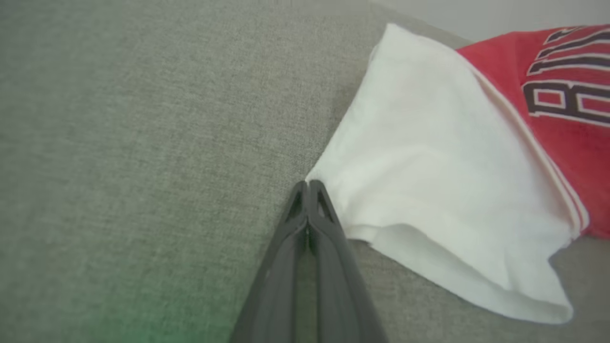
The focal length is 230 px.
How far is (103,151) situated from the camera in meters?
0.08

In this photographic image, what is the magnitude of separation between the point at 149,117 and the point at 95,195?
3.5cm

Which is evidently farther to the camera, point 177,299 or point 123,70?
point 123,70

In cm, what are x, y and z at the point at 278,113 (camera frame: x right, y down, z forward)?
(-1.2, -2.4, 10.9)

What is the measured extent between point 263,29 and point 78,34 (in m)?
0.09

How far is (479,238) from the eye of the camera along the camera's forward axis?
0.309 ft

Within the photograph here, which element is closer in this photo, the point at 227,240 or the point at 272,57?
the point at 227,240

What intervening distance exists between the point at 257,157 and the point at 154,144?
0.04 meters

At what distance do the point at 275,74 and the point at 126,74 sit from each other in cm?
6.7

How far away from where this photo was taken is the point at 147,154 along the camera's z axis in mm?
87

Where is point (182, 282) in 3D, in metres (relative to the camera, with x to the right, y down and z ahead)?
(-0.038, 0.037, 0.073)

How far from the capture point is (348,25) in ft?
0.54

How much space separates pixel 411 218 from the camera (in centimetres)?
9.2

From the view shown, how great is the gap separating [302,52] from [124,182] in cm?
10.9

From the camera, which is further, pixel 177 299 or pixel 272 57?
pixel 272 57

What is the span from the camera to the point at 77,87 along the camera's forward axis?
9.2cm

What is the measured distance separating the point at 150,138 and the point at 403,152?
105 millimetres

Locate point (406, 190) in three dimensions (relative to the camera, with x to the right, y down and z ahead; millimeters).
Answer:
(43, 11, 98)

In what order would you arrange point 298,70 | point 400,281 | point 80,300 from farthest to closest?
point 298,70
point 400,281
point 80,300

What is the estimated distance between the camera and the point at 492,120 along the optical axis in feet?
0.34

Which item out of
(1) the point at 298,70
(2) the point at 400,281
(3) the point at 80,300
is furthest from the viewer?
(1) the point at 298,70

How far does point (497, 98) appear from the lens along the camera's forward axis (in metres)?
0.11

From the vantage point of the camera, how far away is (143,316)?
68 millimetres
